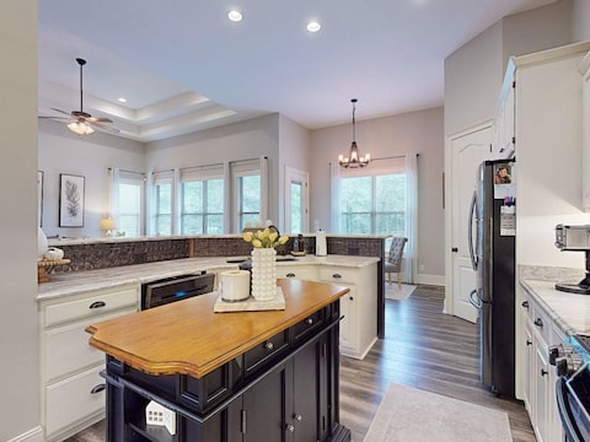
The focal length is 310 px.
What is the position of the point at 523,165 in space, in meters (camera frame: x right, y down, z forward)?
(1.56, -0.38, 2.11)

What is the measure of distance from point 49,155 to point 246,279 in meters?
6.64

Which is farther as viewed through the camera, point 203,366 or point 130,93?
point 130,93

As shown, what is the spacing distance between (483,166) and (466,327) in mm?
2297

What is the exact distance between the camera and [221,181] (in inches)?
273

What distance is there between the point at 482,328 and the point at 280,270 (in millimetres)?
1783

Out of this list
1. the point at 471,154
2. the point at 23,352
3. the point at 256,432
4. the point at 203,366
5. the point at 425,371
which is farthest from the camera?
the point at 471,154

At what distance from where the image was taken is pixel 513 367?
7.34 ft

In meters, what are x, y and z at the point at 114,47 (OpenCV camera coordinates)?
(-2.23, -2.15, 3.86)

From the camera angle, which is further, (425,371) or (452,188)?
(452,188)

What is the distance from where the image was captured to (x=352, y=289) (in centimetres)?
296

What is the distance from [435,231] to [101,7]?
6010 mm

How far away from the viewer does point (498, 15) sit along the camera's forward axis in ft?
11.0

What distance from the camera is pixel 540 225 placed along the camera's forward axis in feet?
6.87

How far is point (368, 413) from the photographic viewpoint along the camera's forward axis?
7.07 ft

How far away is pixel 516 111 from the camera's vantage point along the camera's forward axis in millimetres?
2157

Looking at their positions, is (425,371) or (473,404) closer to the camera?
(473,404)

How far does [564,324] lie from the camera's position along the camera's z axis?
4.08 feet

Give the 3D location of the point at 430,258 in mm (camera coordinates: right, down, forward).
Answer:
(2691, 740, 6119)

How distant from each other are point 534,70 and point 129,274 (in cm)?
331

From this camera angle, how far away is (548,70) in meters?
2.05

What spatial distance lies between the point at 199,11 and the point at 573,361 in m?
3.95

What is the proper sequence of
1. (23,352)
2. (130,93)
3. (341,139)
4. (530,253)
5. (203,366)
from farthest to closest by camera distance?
1. (341,139)
2. (130,93)
3. (530,253)
4. (23,352)
5. (203,366)
